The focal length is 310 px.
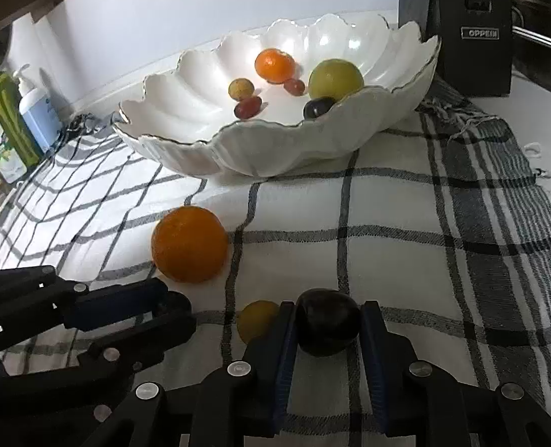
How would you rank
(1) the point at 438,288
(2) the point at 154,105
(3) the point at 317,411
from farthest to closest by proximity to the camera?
(2) the point at 154,105
(1) the point at 438,288
(3) the point at 317,411

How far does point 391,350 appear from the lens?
0.280ft

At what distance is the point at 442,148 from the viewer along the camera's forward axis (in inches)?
7.96

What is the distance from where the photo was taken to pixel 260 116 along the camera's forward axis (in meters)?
0.284

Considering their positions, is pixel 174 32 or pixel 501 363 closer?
pixel 501 363

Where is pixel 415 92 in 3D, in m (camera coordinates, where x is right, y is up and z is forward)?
(0.082, 0.081, 0.163)

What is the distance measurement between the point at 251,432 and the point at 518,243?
0.162m

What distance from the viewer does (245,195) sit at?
0.218m

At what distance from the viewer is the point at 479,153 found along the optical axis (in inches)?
7.38

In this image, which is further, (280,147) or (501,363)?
(280,147)

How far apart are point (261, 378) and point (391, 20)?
17.87 inches

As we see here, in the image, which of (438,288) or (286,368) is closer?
(286,368)

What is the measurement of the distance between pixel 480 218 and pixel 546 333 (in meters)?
0.080

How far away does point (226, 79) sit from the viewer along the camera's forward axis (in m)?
0.346

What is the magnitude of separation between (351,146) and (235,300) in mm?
113

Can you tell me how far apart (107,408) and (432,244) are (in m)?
0.169

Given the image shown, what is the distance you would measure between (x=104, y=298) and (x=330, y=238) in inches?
4.99

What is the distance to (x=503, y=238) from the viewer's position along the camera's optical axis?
0.138 meters

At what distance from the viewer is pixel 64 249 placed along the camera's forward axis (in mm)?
248

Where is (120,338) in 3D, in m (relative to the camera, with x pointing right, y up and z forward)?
(-0.067, -0.047, 0.113)

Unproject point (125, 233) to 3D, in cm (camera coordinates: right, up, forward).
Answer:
(-12.3, -0.8, 23.2)

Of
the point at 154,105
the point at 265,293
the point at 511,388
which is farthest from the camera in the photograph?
the point at 154,105

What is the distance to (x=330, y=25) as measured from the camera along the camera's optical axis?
1.032 feet
